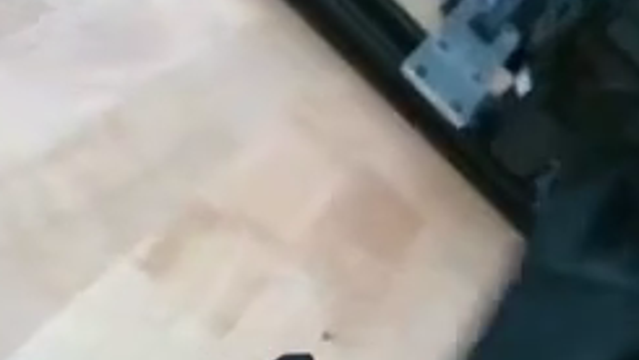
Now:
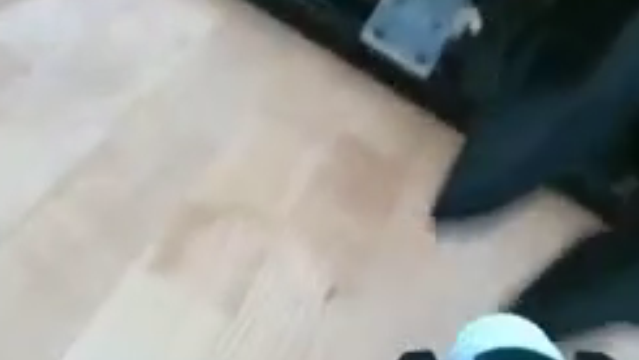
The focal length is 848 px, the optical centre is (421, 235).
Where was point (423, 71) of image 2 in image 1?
[458, 121]
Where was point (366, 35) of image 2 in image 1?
[406, 69]
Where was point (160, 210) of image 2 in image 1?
[162, 201]
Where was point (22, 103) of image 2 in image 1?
[36, 49]
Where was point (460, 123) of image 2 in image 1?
[482, 183]
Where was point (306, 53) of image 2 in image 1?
[341, 73]
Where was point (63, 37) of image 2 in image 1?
out of view
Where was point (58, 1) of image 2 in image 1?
out of view
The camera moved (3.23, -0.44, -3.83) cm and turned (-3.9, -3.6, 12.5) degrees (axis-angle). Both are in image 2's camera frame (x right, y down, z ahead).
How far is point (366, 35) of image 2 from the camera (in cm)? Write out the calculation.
Match in image 1: (406, 69)
Lens distortion: small
Without the rotation = (406, 69) rotated by (3.9, 3.6, -12.5) degrees = (417, 10)
Parallax in x = 417 - 366 = 51 px
Pixels from centre = 417 - 421 = -4 px
Depth = (focal length × move right - pixels from centre × move ahead) / parallax = (848 × 3.23 - (-4) × (-3.83)) / 51 = (2739.04 - 15.32) / 51 = 2723.72 / 51 = 53.4 cm
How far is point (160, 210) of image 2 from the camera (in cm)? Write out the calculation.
Match in image 1: (162, 201)
Lens distortion: small
Without the rotation = (162, 201) rotated by (3.9, 3.6, -12.5) degrees = (211, 195)
Parallax in x = 211 - 160 = 51 px
Pixels from centre = 211 - 421 = -210 px
Depth = (focal length × move right - pixels from centre × move ahead) / parallax = (848 × 3.23 - (-210) × (-3.83)) / 51 = (2739.04 - 804.3) / 51 = 1934.74 / 51 = 37.9 cm
